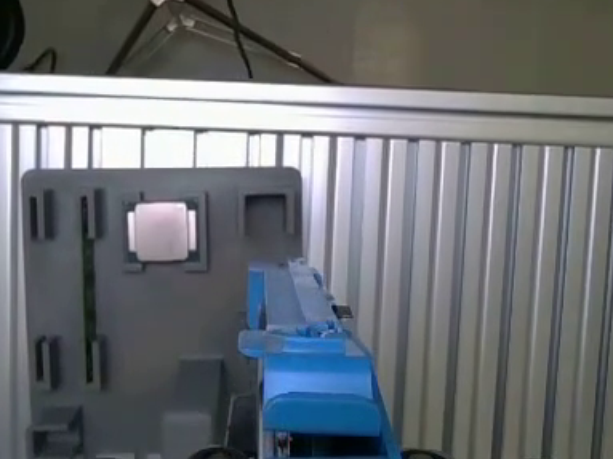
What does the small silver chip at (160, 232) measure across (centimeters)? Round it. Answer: Approximately 5 centimeters.
